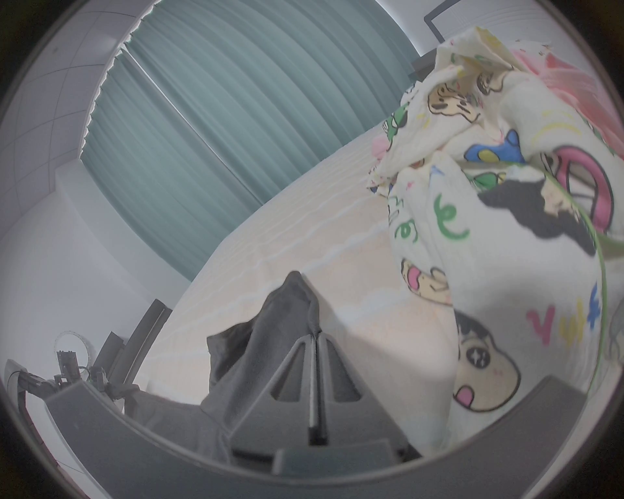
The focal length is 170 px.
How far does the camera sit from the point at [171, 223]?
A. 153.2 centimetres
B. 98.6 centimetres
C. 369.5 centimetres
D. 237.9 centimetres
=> A
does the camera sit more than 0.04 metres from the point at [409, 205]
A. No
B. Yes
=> B
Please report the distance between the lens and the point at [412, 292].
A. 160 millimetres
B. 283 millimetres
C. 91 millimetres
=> C
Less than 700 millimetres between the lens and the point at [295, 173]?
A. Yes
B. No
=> B
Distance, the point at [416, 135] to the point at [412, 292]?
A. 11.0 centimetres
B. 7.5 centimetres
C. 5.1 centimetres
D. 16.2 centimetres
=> A
